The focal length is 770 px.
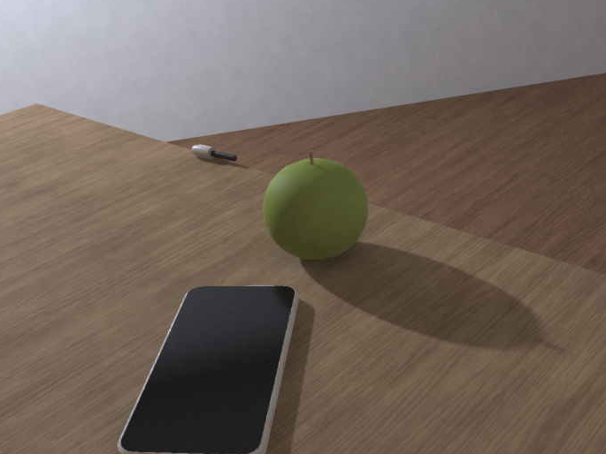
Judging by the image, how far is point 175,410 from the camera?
42.0cm

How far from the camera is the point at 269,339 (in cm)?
47.1

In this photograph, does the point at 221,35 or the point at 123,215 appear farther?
the point at 221,35

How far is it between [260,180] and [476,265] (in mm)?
236

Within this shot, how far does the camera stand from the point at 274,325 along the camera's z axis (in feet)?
1.587

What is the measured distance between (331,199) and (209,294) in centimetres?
10.5

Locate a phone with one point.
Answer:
(214,380)

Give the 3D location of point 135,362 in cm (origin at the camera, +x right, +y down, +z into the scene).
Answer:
(-10.2, 8.3, 47.5)

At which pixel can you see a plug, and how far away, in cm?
(211,153), 75.1 cm

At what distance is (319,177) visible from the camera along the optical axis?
533 mm

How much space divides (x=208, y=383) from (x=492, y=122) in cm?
256.1

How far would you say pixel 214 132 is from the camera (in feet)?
9.706

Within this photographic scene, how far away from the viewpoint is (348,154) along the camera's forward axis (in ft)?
8.797

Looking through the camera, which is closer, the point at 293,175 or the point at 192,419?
the point at 192,419

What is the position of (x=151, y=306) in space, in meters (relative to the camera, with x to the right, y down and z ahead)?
(-0.104, 0.054, 0.530)

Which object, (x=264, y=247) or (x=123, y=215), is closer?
(x=264, y=247)

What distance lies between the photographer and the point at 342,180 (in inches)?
21.13

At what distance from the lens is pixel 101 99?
110.39 inches
